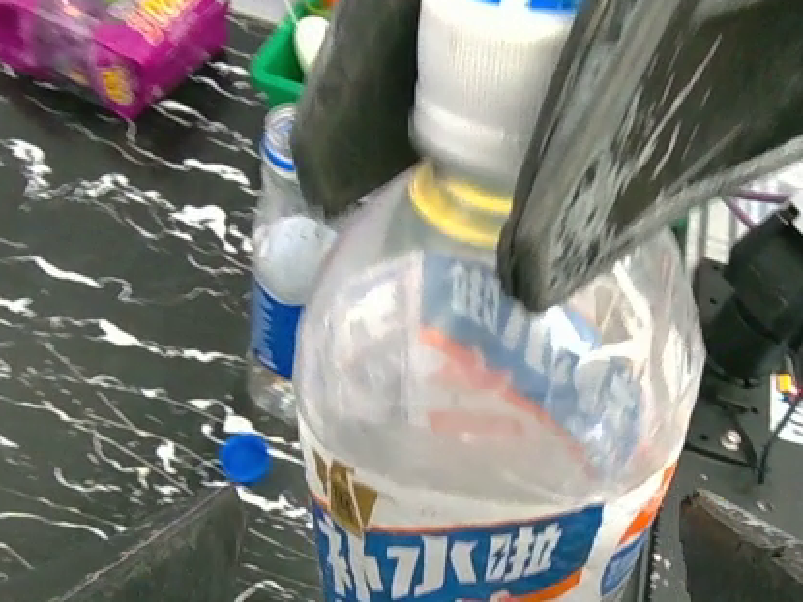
(1) A shout from the camera bounces off each object. Which of the blue cap at column 244, row 453 or the bottle at column 490, row 442 sends its echo back quicker?
Solution: the bottle
(2) Reading the image from its left edge, does the bottle at column 490, row 442 come later than the blue cap at column 244, row 453?
Solution: yes
(3) If a tool sweeps the blue cap at column 244, row 453 rightward in the camera image, does the blue cap at column 244, row 453 get closer to the bottle at column 490, row 442?
Solution: yes
(4) Would the bottle at column 490, row 442 lead if the bottle at column 490, row 442 and the blue cap at column 244, row 453 got reeled in toward the camera together?
Solution: yes
